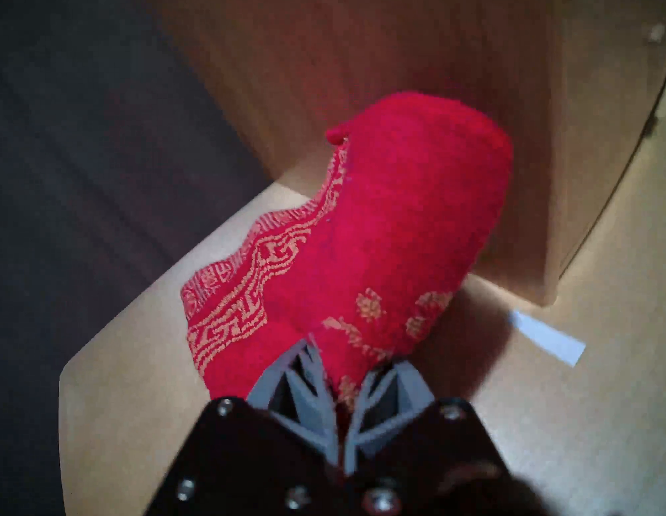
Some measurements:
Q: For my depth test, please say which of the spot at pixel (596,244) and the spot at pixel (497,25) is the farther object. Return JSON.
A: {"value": "spot at pixel (596,244)"}
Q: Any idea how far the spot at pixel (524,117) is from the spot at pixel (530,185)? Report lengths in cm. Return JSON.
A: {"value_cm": 3.1}
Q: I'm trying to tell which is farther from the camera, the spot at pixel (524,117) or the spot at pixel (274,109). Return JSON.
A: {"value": "spot at pixel (274,109)"}
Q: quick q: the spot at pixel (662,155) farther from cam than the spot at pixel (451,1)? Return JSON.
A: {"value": true}
